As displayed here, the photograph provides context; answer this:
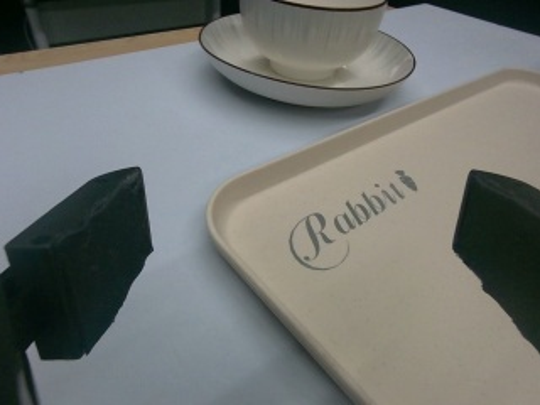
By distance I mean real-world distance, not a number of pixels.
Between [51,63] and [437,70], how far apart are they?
387 mm

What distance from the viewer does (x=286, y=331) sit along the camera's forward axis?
0.465 ft

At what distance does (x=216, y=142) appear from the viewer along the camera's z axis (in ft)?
0.79

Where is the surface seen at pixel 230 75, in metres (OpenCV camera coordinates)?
(-0.029, -0.093, 0.268)

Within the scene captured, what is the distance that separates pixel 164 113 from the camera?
0.26 metres

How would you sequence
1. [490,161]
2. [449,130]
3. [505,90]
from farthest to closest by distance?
[505,90] > [449,130] > [490,161]

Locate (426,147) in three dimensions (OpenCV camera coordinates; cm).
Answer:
(10.9, -3.8, 25.4)

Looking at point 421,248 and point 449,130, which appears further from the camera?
point 449,130

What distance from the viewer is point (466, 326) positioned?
147 millimetres

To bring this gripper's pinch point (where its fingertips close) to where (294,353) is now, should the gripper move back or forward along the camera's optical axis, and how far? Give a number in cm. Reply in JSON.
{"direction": "forward", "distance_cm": 2.4}

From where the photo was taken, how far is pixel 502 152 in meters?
0.26

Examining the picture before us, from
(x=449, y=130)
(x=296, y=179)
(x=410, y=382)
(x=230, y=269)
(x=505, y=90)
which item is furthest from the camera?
(x=505, y=90)

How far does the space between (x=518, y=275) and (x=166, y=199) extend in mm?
160

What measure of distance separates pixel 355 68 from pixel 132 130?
0.20 meters

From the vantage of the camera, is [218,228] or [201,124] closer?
[218,228]

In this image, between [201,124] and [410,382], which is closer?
[410,382]

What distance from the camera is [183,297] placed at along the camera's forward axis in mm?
149

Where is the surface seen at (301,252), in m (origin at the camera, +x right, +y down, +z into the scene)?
(0.015, 0.023, 0.172)

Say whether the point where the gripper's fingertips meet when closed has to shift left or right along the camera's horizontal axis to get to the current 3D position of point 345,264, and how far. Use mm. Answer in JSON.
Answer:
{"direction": "right", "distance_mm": 23}

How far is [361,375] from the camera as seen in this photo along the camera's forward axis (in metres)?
0.13

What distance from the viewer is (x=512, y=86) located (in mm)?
356

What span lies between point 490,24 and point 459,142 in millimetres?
415

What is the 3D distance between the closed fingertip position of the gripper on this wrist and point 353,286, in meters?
0.06

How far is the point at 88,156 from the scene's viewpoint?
0.22 meters

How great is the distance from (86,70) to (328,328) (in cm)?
29.2

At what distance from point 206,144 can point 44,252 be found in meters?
0.18

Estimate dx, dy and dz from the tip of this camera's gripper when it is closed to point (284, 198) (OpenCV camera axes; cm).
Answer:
(-0.4, -0.4, 8.9)
